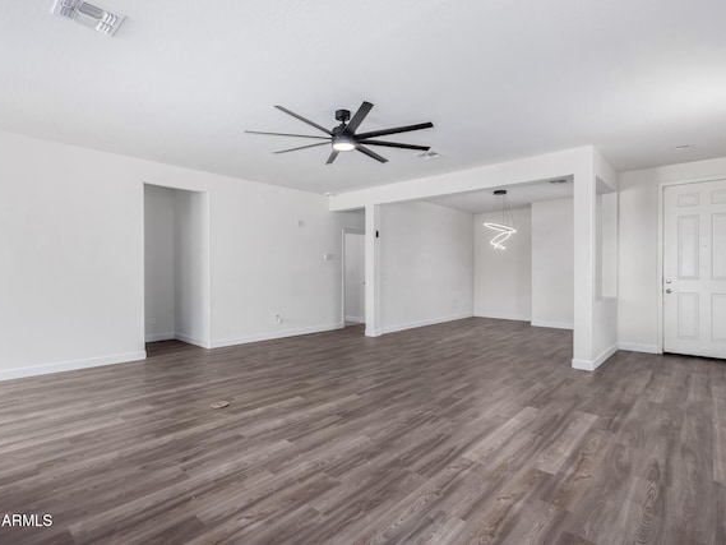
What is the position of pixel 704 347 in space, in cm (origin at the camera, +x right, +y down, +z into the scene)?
(469, 103, 534)

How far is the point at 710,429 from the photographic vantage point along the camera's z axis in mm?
3003

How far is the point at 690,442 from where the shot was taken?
2.78 metres

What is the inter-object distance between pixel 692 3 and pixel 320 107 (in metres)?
2.60

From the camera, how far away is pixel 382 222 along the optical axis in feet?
24.6

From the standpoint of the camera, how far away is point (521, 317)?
365 inches

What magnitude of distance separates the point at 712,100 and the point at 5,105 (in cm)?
632

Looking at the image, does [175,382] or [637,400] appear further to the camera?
[175,382]

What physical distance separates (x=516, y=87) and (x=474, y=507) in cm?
301

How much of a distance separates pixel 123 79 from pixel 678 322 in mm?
7117

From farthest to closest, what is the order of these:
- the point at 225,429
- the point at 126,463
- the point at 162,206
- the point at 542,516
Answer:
the point at 162,206 → the point at 225,429 → the point at 126,463 → the point at 542,516

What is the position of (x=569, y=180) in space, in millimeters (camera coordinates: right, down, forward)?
(3331, -1482, 6311)

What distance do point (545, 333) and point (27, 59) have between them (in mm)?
7847

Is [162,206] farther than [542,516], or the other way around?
[162,206]

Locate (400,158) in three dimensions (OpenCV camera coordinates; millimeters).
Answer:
(493, -1506, 5230)

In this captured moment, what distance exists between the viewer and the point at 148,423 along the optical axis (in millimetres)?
3220

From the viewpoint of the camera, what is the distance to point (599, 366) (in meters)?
4.88

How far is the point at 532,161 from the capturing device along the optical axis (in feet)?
16.7

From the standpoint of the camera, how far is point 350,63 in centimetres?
281

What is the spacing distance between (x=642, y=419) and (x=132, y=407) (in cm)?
439

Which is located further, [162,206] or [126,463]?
[162,206]

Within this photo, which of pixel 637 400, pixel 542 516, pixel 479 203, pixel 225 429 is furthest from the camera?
pixel 479 203

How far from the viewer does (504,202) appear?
336 inches
